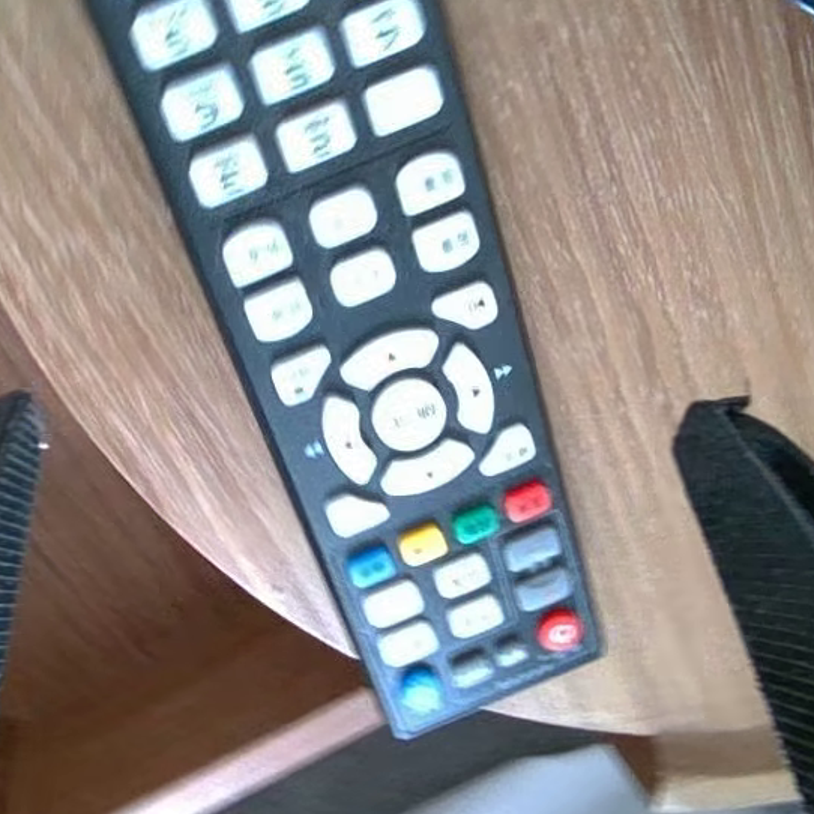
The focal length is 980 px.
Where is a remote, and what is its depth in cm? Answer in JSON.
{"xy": [268, 21], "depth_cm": 15.1}
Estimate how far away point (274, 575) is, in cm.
20.6
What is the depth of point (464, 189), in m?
0.166
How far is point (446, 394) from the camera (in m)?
0.177
